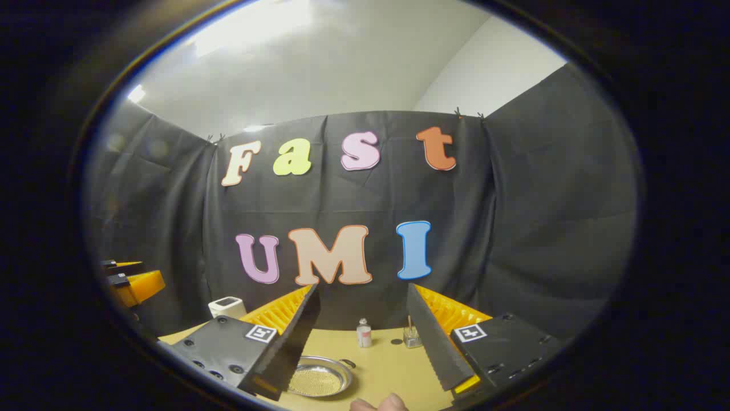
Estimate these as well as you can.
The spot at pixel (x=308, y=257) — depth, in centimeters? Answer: 81.2cm
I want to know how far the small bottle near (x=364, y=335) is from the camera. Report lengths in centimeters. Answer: 59.3cm
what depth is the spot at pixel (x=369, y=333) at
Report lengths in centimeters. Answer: 60.6cm
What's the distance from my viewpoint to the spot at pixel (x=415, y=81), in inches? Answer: 67.0in
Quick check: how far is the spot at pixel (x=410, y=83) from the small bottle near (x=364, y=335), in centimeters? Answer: 270.9cm
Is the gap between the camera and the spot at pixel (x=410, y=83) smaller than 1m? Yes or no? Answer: No
